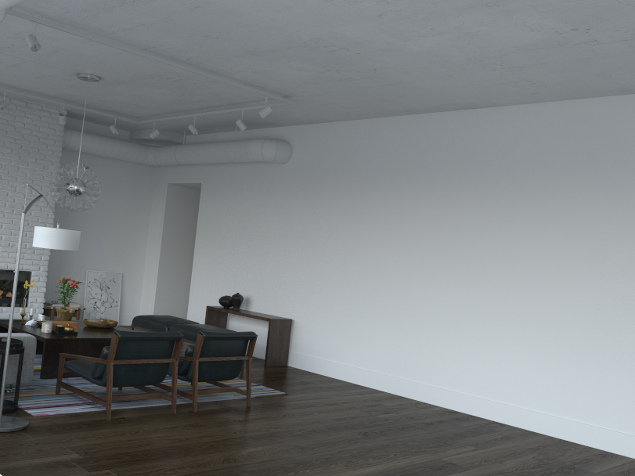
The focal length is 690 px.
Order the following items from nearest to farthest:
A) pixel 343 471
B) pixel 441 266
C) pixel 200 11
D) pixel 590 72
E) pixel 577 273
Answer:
pixel 343 471 < pixel 200 11 < pixel 590 72 < pixel 577 273 < pixel 441 266

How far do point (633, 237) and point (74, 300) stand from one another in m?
8.09

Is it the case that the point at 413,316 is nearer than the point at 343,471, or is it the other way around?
the point at 343,471

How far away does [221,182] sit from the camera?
10491mm

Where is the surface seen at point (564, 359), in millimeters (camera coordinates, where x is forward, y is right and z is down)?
(6651, 2322, 1144)

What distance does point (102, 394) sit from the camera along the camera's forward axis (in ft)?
20.3

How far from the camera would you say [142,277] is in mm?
11700

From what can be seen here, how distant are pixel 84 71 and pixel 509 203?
478 centimetres

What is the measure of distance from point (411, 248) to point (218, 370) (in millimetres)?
2802

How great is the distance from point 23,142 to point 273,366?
467cm

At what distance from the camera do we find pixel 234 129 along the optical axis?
404 inches

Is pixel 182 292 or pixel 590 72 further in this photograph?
pixel 182 292

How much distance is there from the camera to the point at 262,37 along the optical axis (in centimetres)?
579

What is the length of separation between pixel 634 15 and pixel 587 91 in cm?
192

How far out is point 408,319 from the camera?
26.0ft

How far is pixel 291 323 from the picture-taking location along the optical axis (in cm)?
911

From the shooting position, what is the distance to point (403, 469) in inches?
197

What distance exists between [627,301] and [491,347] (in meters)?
1.42

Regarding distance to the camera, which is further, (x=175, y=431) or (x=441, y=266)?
(x=441, y=266)

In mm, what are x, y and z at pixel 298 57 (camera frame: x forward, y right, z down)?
(6262, -171, -1631)

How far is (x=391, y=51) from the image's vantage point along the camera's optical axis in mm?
5832

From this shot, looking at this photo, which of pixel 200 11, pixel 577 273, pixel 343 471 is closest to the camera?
pixel 343 471

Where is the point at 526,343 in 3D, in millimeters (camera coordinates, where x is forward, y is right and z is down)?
(6923, 2047, 1033)
